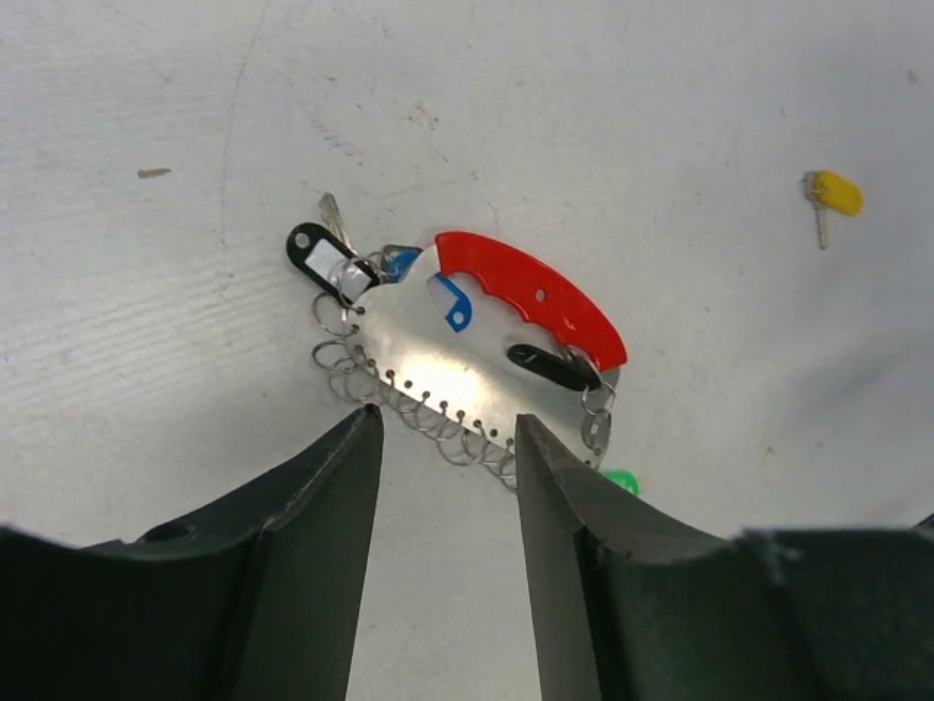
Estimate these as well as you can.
Would the gripper fingertips overshoot the glossy red handle given a forward move of 0.057 m? Return a boolean. false
Look at the yellow key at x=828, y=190: is the glossy red handle to its left or its right in the photo? left
Can you tell me whether moving the gripper 0.6 m forward would bring its fingertips beyond the yellow key? Return a boolean. true
